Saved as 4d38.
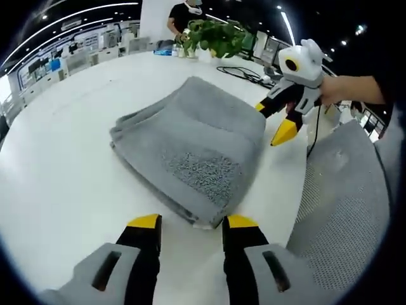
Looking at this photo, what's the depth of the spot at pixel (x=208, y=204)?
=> approximately 11.1 centimeters
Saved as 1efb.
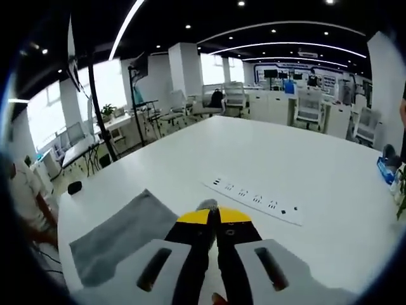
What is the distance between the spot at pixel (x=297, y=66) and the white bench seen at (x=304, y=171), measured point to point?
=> approximately 715.3 centimeters
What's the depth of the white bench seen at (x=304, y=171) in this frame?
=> approximately 34.6 centimeters
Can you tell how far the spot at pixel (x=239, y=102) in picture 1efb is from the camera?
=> approximately 262.8 centimeters
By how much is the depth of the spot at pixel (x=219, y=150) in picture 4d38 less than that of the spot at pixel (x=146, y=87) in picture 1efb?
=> 392.7 centimeters
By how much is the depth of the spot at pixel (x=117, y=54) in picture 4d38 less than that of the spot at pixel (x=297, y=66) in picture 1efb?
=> 296.4 centimeters
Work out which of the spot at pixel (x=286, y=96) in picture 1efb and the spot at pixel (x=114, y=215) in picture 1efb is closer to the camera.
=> the spot at pixel (x=114, y=215) in picture 1efb
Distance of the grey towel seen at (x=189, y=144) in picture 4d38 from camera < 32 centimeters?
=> yes
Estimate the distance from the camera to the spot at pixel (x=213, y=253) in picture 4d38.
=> approximately 10.8 centimeters
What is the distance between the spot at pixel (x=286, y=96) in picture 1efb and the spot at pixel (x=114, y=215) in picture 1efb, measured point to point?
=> approximately 273.0 centimeters
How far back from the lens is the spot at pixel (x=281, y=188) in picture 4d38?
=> approximately 17.1 centimeters
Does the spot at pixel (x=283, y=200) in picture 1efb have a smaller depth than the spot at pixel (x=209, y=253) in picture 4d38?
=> no
